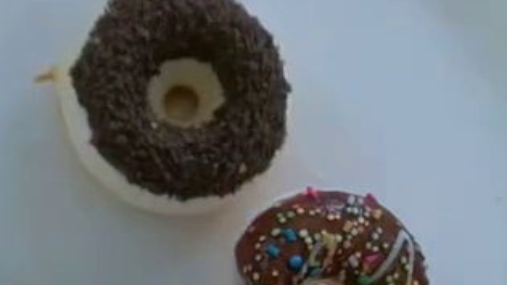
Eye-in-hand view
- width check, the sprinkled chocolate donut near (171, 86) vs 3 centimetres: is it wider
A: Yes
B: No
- A: Yes
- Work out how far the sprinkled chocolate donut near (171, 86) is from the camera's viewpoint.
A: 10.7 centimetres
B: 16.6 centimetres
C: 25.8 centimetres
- A: 10.7 centimetres
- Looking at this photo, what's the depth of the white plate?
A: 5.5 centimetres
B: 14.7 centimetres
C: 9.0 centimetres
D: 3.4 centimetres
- B: 14.7 centimetres
